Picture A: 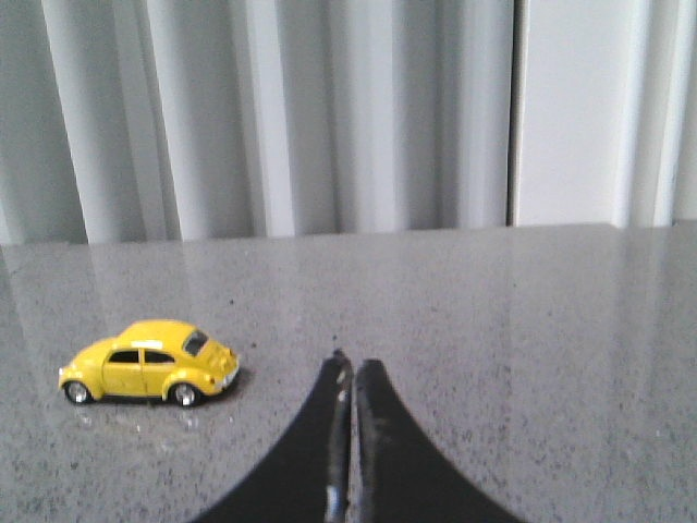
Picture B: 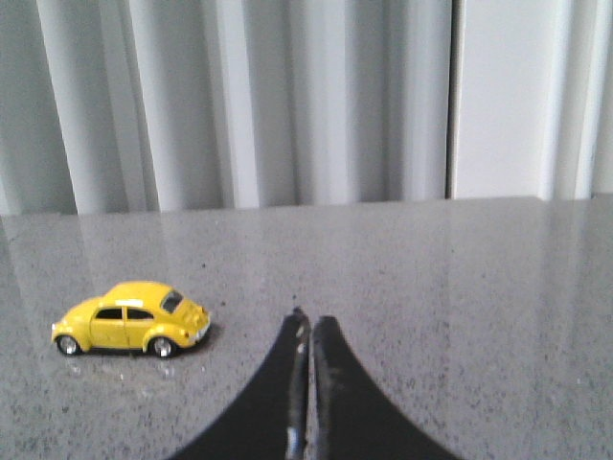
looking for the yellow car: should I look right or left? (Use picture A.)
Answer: left
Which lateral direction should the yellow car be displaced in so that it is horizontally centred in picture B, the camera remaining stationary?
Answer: right
